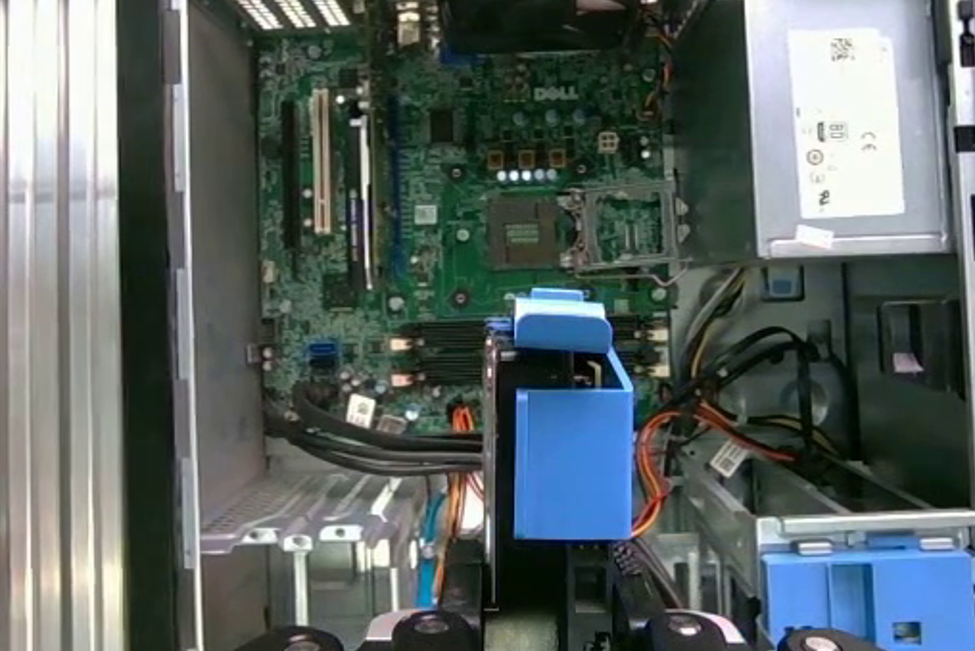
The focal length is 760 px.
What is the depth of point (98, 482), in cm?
47.4
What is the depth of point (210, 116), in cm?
38.8
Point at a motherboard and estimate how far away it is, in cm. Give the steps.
Pixel: (436, 183)
Endpoints: (261, 231), (678, 231)
Size in pixels = 678 - 261 = 417 px
Real size ≈ 24.7 cm
Distance from the camera = focal length × real size / size in pixels = 760 × 24.7 / 417 = 45.0 cm
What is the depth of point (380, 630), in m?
0.115
